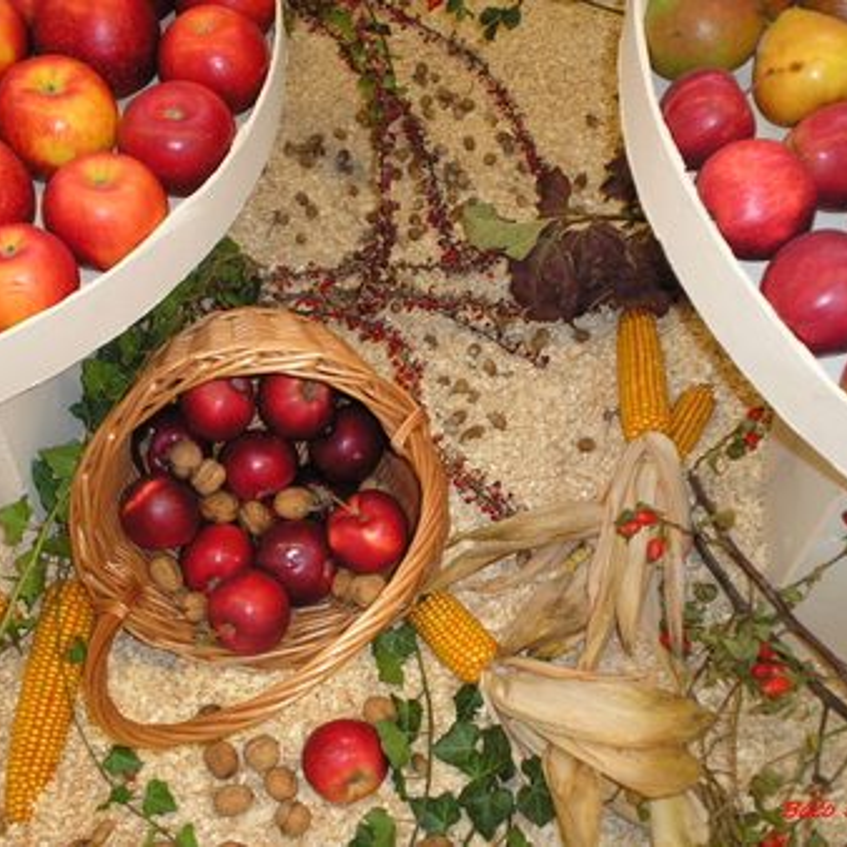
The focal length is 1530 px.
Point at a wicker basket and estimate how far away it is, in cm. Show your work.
Position in the image: (131, 565)
Endpoints: (131, 745), (332, 334)
Apparent span = sqrt((332 - 131)^2 + (745 - 334)^2) = 458 px
Physical span: about 27.8 cm
Depth = focal length * physical span / apparent span = 1530 * 27.8 / 458 = 92.9 cm
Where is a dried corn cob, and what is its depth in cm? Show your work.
Position in the image: (46, 697)
Endpoints: (16, 823), (73, 580)
Apparent span = sqrt((73 - 16)^2 + (823 - 580)^2) = 250 px
Physical span: about 15.5 cm
Depth = focal length * physical span / apparent span = 1530 * 15.5 / 250 = 94.9 cm
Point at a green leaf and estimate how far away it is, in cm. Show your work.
Position in the image: (499, 231)
Endpoints: (462, 219), (537, 241)
Apparent span = sqrt((537 - 462)^2 + (241 - 219)^2) = 78 px
Physical span: about 5.5 cm
Depth = focal length * physical span / apparent span = 1530 * 5.5 / 78 = 107.9 cm
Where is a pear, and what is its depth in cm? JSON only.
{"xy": [813, 66], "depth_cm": 84.4}
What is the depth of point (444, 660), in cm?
99.4
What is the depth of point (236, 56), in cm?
92.0
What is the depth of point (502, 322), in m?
1.15
